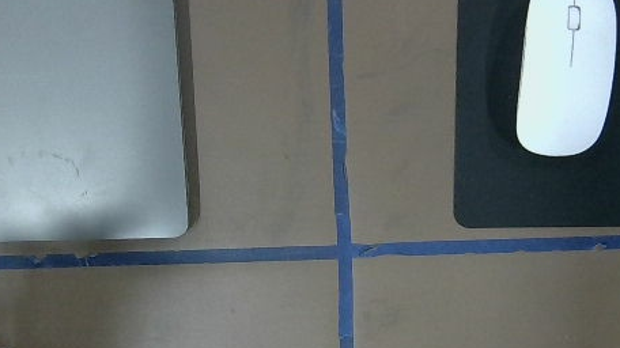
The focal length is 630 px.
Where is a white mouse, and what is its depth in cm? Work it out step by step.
Pixel: (569, 53)
Endpoints: (523, 63), (612, 72)
Span in the image = √((612 - 523)² + (72 - 63)²) = 89 px
Physical span ≈ 5.7 cm
Distance = focal length · physical span / span in the image = 630 · 5.7 / 89 = 40.3 cm
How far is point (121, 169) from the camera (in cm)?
43.1
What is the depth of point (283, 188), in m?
0.437
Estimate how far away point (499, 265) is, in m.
0.444
